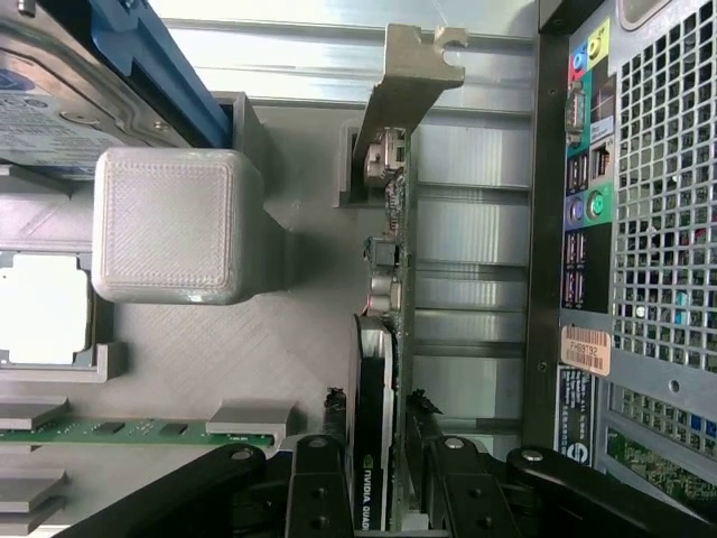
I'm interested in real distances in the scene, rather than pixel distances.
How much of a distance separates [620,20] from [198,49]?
195mm

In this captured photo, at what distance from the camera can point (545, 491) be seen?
0.09 meters

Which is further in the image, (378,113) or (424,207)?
(424,207)

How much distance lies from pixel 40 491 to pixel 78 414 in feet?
0.11

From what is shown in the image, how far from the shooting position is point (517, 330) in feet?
0.75

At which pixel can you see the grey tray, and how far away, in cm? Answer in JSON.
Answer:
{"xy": [279, 358], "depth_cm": 21.9}

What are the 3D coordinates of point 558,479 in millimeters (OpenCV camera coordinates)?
(42, 42, 90)

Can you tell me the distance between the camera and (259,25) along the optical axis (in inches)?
8.97

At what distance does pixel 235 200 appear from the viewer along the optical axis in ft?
0.27

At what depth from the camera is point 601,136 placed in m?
0.18

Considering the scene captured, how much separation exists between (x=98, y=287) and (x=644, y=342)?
0.551ft

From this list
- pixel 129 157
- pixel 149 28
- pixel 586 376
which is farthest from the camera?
pixel 586 376

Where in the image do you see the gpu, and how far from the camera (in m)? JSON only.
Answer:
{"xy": [380, 336], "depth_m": 0.148}

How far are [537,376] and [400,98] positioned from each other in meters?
0.16

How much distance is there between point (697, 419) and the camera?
0.13 meters

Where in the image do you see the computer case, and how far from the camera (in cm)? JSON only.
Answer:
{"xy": [549, 224], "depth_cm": 21.2}

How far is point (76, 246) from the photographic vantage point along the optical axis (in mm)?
206

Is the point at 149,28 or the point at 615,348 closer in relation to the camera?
the point at 149,28

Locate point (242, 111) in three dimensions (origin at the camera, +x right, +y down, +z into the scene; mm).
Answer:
(-47, -67, 181)

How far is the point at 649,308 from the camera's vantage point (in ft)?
0.50
